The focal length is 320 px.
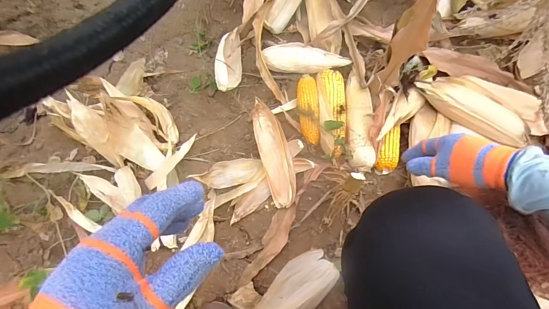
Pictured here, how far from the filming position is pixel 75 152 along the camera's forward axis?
0.725 m

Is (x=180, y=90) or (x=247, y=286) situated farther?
(x=180, y=90)

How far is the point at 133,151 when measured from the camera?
2.206 ft

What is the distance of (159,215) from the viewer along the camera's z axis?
203mm

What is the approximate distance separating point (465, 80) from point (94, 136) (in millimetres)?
774

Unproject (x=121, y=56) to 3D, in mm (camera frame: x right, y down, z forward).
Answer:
(-381, -245, 786)

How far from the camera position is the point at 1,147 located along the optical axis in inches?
29.25

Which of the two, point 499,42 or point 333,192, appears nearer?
point 333,192

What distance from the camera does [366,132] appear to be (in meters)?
0.679

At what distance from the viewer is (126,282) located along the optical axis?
175mm

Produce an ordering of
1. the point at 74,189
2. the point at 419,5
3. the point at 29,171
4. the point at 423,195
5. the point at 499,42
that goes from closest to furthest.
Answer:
the point at 423,195 → the point at 419,5 → the point at 29,171 → the point at 74,189 → the point at 499,42

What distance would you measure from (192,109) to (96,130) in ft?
0.693

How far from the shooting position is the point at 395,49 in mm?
594

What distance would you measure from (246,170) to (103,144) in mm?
291

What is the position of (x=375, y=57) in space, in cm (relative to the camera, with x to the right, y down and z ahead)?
(22.6, -21.7, 70.7)

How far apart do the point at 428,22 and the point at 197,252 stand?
492 mm

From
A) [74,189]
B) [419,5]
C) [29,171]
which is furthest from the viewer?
[74,189]

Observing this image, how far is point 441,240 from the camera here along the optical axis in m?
0.308

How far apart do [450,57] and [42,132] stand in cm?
95.6

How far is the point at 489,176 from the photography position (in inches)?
13.33

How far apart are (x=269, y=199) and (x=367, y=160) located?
224mm

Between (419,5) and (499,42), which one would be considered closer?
(419,5)

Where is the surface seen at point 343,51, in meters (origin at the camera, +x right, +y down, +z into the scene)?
(0.156, -0.232, 0.714)
